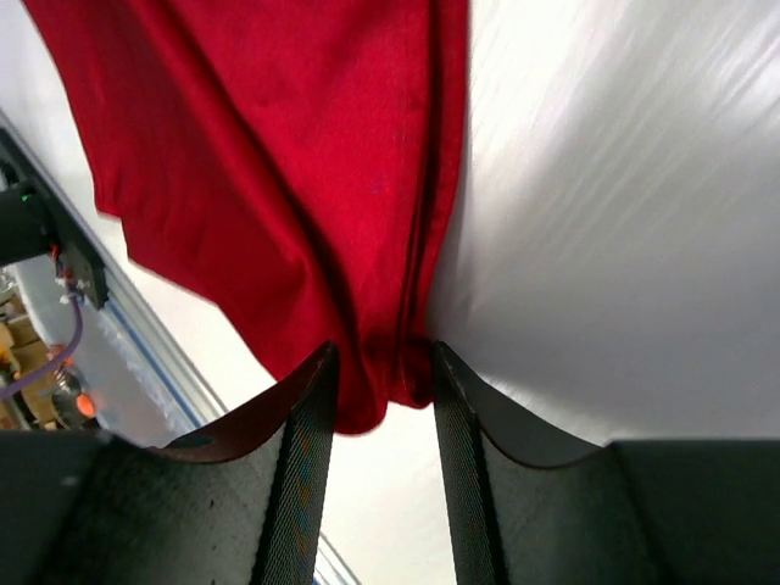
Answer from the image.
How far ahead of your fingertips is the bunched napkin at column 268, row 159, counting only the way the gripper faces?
Roughly 6 centimeters
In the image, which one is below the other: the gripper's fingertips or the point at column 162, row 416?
The point at column 162, row 416
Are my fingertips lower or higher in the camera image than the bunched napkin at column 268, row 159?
Lower
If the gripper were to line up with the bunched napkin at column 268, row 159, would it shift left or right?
Left
